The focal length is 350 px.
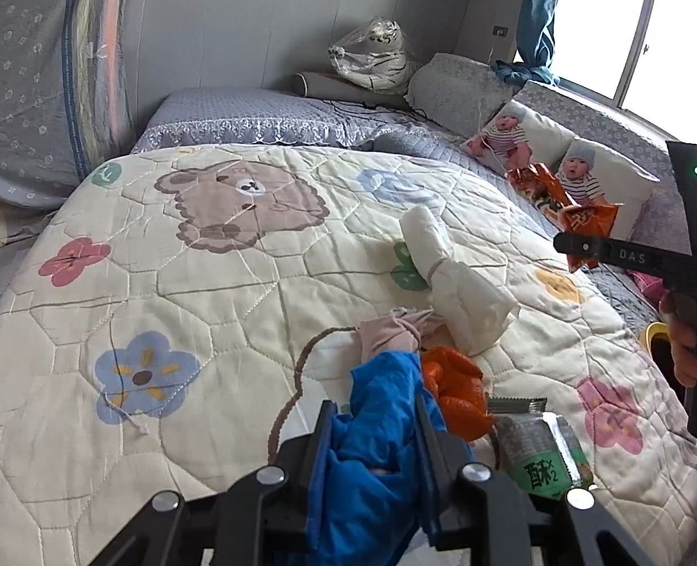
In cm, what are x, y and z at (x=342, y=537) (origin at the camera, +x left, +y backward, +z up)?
(0.3, -7.2, -6.5)

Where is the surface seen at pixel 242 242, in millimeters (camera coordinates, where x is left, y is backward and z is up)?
(102, -324, 40)

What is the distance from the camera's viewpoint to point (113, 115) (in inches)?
49.31

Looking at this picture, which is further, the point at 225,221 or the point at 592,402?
the point at 225,221

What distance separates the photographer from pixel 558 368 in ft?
0.842

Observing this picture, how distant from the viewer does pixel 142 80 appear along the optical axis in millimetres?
1536

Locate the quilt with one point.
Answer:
(145, 256)

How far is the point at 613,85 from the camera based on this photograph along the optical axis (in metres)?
1.265

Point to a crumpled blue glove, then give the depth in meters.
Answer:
(364, 447), 0.096 meters

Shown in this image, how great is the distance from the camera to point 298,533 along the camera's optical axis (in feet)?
0.187

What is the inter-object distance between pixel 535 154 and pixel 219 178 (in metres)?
1.239

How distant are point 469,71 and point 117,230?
81.56 inches

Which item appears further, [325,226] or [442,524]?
[325,226]

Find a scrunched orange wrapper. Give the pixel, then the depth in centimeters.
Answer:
(458, 390), 19.9 centimeters

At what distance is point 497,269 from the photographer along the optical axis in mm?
368

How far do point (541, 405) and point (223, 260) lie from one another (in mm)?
287

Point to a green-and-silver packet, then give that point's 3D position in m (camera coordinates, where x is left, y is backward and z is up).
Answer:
(536, 447), at (-0.114, -0.171, -0.098)

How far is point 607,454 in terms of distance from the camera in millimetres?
187

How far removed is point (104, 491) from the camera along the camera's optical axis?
128 mm

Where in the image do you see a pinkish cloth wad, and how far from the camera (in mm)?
[392, 332], 223 mm

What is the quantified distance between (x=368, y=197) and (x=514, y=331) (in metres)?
0.257

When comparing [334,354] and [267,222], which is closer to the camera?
[334,354]
